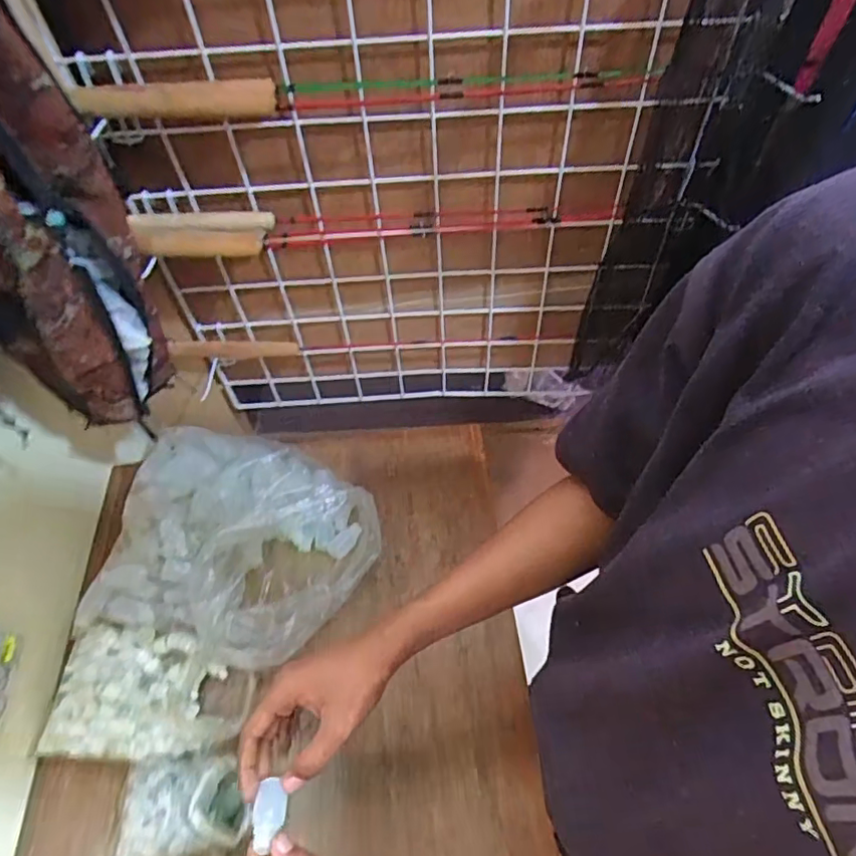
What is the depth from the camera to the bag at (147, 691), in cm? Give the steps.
Edge pixels: (57, 688), (250, 708)
Real span parallel to the image plane ≈ 19.8 cm
Span in the image = √((250 - 57)² + (708 - 688)²) = 194 px
Focal length ≈ 570 px
Distance from the camera = focal length · real span / span in the image = 570 · 19.8 / 194 = 58.2 cm
